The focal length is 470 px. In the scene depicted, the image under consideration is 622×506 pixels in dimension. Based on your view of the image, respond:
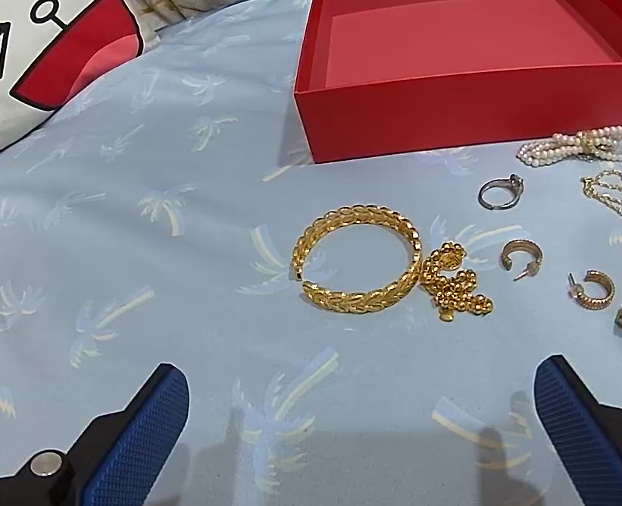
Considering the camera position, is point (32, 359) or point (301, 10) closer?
point (32, 359)

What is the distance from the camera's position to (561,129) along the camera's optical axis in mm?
233

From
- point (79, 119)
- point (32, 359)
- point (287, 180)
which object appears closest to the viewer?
point (32, 359)

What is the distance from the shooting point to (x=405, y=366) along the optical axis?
0.526 ft

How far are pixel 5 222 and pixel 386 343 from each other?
12.27 inches

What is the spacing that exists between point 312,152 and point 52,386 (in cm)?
18.7

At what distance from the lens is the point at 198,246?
0.236 meters

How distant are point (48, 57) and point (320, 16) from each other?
0.320 meters

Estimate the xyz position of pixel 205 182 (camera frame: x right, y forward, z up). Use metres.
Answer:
(-0.066, 0.282, 0.043)

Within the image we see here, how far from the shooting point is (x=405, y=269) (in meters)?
0.194

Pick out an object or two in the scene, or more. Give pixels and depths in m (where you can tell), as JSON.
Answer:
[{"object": "silver ring", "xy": [497, 192]}, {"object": "pearl strand", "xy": [576, 144]}, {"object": "gold bangle", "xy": [359, 258]}, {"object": "cat-face pillow", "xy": [1, 44], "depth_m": 0.398}, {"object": "empty red box", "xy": [493, 109], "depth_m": 0.230}]

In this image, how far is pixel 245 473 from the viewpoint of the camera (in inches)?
5.63

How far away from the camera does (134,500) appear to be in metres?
0.083

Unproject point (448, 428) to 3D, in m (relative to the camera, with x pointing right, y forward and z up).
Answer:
(0.043, 0.139, -0.057)

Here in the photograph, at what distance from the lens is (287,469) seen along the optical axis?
0.142 metres

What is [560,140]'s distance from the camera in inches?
8.69

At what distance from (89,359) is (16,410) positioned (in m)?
0.048

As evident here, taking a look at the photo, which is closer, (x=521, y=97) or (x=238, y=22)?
(x=521, y=97)
